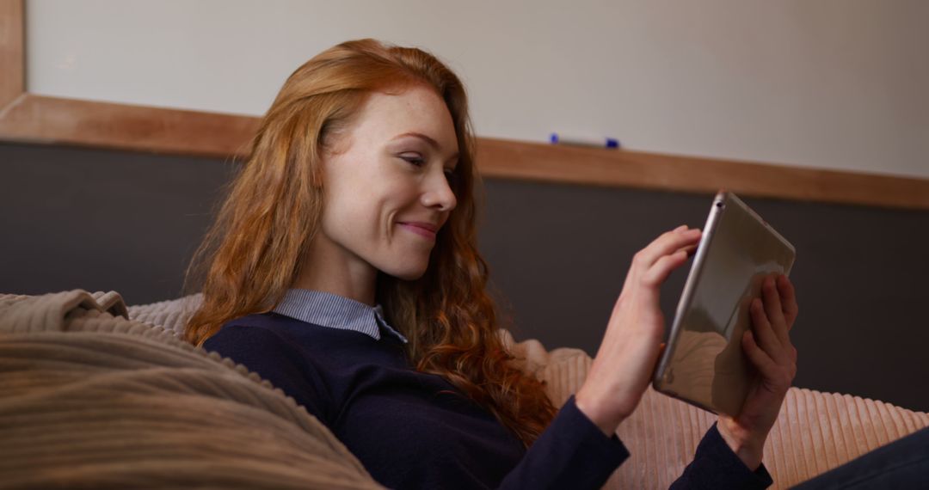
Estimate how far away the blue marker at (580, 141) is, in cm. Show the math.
Edge pixels: (548, 138), (620, 143)
Actual span across the line of sight: about 14.5 cm
Span in the image = sqrt((620 - 548)^2 + (143 - 138)^2) = 72 px
Focal length: about 930 px
Depth = focal length * actual span / span in the image = 930 * 14.5 / 72 = 187.3 cm
